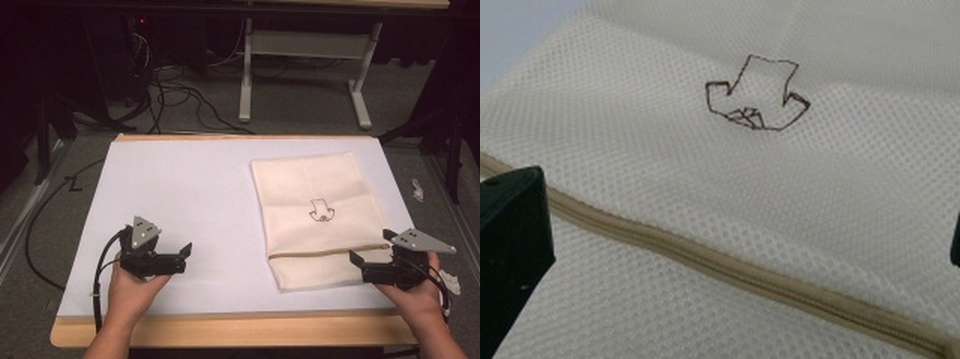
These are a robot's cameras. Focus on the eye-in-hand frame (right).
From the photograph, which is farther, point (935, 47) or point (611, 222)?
point (935, 47)

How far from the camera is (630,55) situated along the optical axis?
0.872ft

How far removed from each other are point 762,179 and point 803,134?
0.040m

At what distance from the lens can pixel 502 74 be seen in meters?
0.259

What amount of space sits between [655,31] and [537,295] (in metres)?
0.192

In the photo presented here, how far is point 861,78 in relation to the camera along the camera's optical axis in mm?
264

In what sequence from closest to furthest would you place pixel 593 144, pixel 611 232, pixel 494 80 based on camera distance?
pixel 611 232
pixel 593 144
pixel 494 80

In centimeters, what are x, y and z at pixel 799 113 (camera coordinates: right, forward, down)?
(4.5, 24.1, -3.8)

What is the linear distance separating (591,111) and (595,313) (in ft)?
0.386

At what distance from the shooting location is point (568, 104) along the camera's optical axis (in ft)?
0.791

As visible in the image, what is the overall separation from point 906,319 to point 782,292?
0.048 metres

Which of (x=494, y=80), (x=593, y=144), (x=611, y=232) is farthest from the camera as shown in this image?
(x=494, y=80)

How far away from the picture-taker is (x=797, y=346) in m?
0.162

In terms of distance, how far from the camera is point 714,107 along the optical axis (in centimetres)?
24.1

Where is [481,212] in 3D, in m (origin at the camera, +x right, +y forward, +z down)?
(-0.040, 0.071, 0.006)

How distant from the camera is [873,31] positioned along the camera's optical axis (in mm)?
296

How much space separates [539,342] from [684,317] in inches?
2.16

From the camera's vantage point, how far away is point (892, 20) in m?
0.306

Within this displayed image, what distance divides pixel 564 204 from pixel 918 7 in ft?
0.960

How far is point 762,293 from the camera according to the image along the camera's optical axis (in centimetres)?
17.4

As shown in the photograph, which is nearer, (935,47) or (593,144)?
(593,144)

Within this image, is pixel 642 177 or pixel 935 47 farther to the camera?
pixel 935 47

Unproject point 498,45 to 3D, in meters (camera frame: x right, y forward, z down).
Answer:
(-0.151, 0.281, -0.092)
